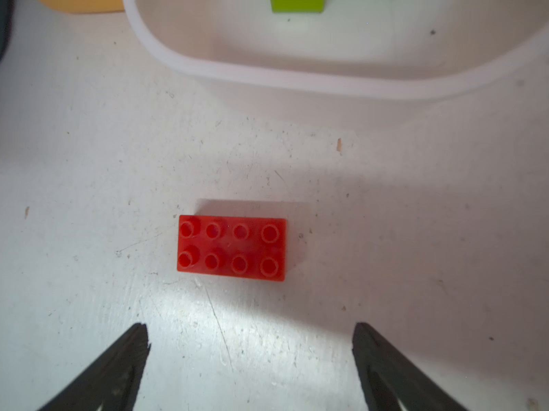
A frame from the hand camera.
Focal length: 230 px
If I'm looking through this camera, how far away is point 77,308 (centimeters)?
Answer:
15.7 centimeters
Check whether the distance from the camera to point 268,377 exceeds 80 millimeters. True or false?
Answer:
True
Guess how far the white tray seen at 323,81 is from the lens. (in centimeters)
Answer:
7.9 centimeters
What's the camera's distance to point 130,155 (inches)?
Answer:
6.2 inches
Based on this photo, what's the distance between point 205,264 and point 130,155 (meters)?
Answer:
0.099 meters
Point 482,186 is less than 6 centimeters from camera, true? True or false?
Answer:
False
